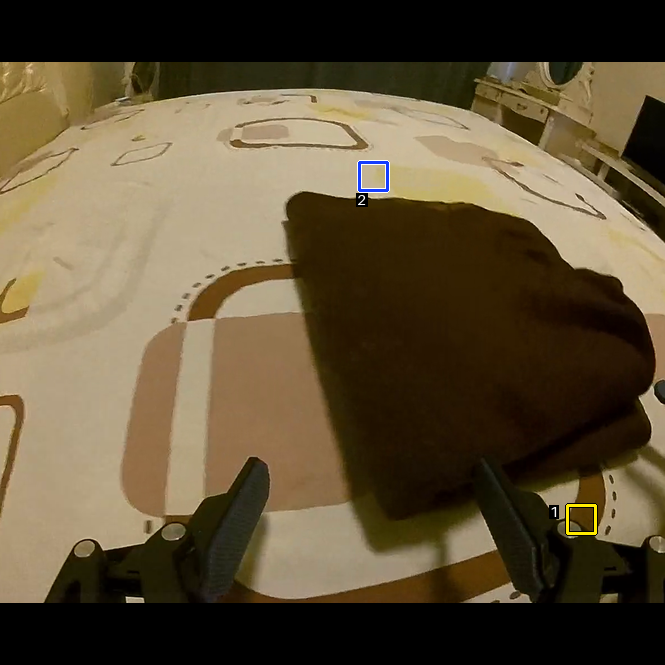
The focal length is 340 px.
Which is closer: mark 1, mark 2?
Mark 1, it seems.

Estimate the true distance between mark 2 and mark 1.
I get 0.415 meters.

